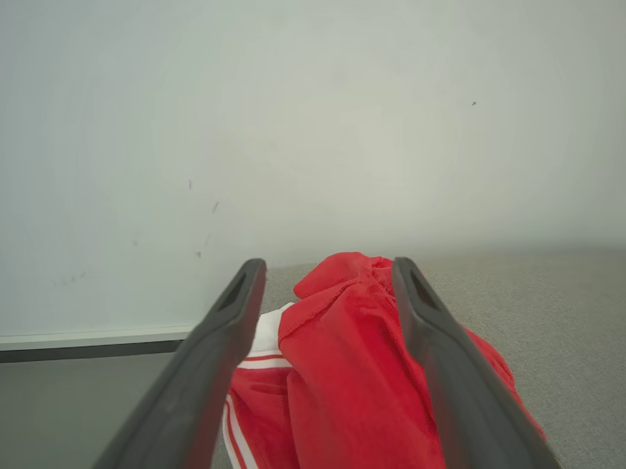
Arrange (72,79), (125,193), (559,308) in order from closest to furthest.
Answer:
1. (559,308)
2. (72,79)
3. (125,193)

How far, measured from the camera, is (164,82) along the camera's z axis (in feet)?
1.28

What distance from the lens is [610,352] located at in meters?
0.28

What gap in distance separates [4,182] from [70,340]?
0.32 m

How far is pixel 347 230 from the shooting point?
53.5 centimetres

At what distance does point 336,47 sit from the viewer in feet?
1.25

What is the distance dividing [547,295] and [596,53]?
336mm

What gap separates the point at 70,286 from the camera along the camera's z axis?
0.56 m

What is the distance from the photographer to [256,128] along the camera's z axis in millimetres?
428

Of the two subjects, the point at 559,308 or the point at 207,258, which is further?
the point at 207,258

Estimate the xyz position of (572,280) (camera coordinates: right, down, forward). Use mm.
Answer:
(344, 60, 380)

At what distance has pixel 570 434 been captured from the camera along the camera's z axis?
0.707 feet

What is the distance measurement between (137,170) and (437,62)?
16.31 inches

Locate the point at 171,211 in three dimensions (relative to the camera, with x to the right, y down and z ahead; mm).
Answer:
(-207, -34, 488)

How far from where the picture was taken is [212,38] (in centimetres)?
36.8

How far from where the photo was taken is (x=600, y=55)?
395 millimetres

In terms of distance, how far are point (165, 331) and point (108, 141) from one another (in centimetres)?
36.9

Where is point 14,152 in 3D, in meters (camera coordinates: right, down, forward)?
(-0.376, -0.104, 0.421)

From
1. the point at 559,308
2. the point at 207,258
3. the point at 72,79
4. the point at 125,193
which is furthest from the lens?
the point at 207,258

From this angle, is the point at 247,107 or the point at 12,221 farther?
the point at 12,221

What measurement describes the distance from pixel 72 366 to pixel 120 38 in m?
0.55

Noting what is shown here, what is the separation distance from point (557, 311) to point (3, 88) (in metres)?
0.68

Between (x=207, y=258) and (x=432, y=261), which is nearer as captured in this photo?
(x=432, y=261)
